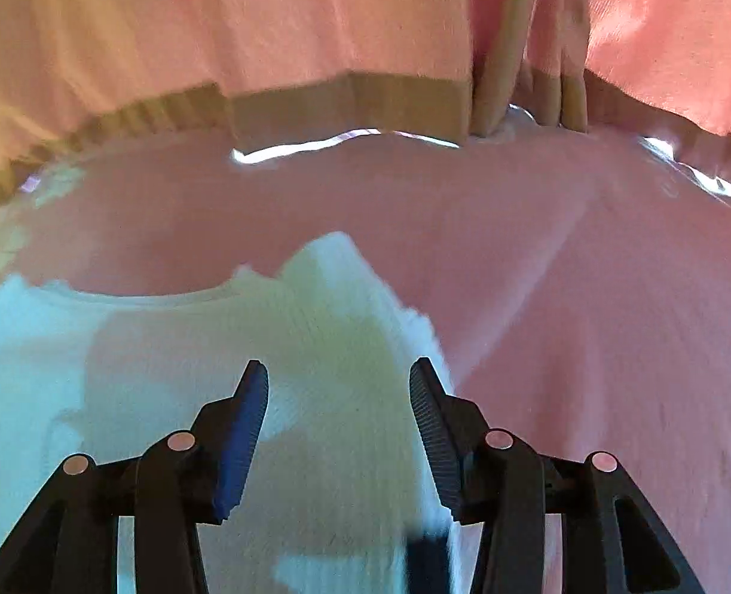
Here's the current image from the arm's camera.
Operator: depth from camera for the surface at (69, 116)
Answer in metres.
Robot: 0.350 metres
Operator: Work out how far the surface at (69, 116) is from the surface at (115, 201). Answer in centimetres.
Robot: 20.3 centimetres
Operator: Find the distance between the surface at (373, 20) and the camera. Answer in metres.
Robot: 0.273 metres
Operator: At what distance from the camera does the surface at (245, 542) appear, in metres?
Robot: 0.147 metres
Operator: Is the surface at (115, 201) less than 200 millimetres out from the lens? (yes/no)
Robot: no
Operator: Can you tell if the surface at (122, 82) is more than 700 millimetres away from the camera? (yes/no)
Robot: no
